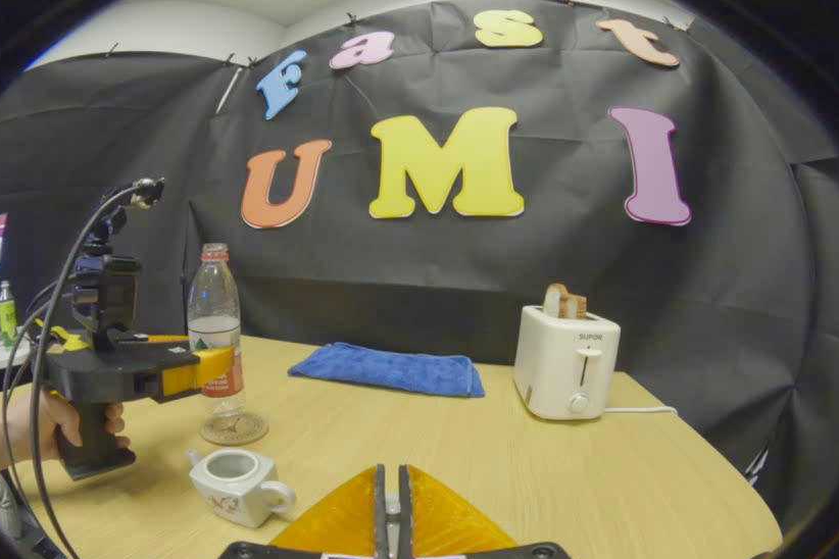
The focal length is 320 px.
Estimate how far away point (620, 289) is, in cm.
51.2
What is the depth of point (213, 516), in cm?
20.3
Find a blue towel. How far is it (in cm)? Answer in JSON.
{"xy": [431, 374], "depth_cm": 58.1}
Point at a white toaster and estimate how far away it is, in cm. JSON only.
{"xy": [568, 346], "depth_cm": 38.4}
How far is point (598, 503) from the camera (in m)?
0.222
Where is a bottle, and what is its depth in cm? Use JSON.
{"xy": [213, 295], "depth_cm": 30.8}
